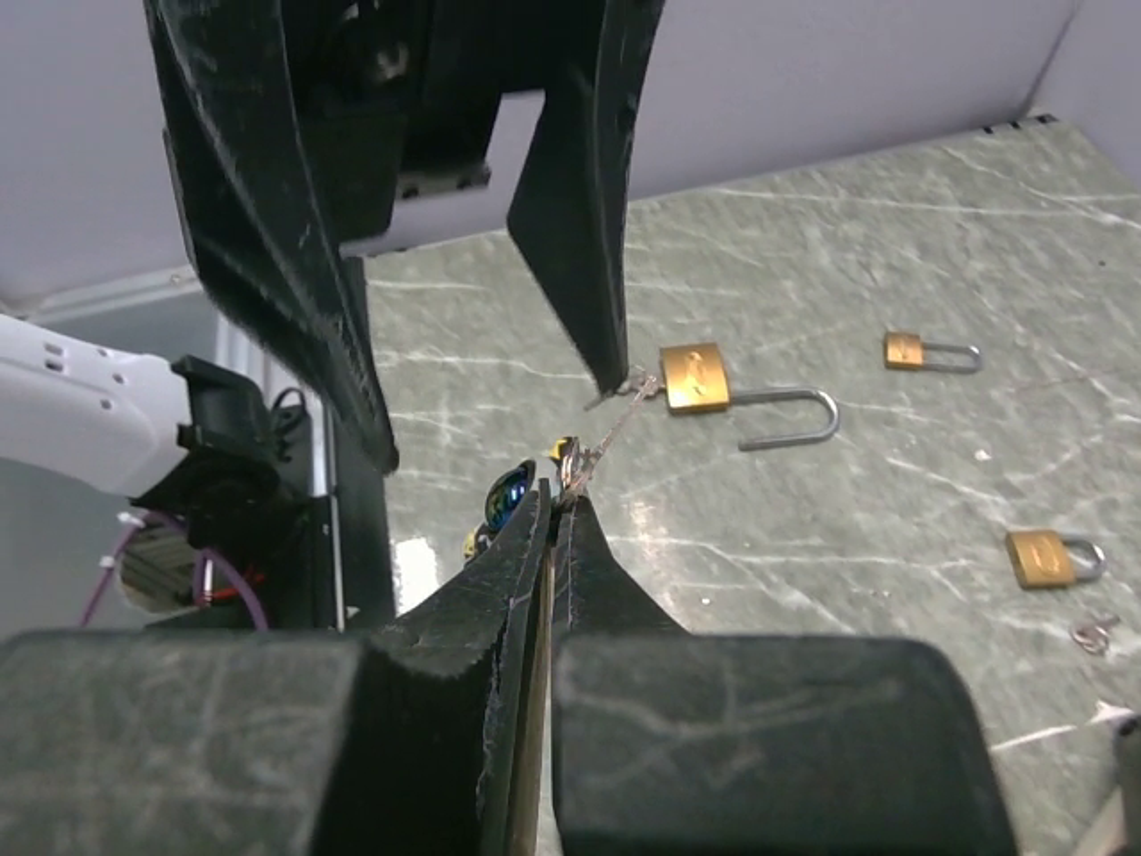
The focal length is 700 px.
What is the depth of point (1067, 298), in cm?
57.6
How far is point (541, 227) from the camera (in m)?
0.230
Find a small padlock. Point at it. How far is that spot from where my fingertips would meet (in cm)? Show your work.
Where the fingertips would meet: pixel (558, 511), depth: about 14.9 cm
Small padlock: pixel (1040, 557), depth: about 45.4 cm
Forward = object depth - fingertip depth = 45.4 - 14.9 = 30.5 cm
Right of the fingertips: about 30.4 cm
Down from the fingertips: about 6.8 cm
Distance = sqrt(forward^2 + right^2 + down^2) = sqrt(30.5^2 + 30.4^2 + 6.8^2) = 43.6 cm
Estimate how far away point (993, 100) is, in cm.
71.2
